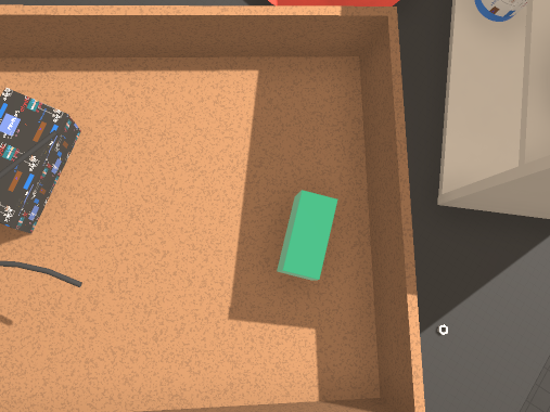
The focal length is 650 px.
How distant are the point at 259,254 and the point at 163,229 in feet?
0.354

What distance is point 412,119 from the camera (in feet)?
2.458

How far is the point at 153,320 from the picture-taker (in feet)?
2.256

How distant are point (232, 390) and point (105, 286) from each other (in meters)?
0.173

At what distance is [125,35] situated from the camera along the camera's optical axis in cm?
65.2

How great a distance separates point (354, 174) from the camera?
0.731 metres

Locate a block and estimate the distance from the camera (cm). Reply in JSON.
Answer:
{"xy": [307, 235], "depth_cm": 66.3}

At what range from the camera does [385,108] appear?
0.650 meters

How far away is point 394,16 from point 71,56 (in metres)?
0.350

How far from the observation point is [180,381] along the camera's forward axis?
0.684 metres

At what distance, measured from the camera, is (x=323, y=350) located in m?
0.704

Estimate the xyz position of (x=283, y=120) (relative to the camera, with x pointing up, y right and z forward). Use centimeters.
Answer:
(9.6, 1.0, 72.9)

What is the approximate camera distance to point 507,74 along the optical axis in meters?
0.758

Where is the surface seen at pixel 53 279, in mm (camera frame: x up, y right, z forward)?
(-77, -233, 681)

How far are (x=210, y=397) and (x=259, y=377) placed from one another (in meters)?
0.055

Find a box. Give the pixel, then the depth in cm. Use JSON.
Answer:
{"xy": [4, 145], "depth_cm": 61.9}
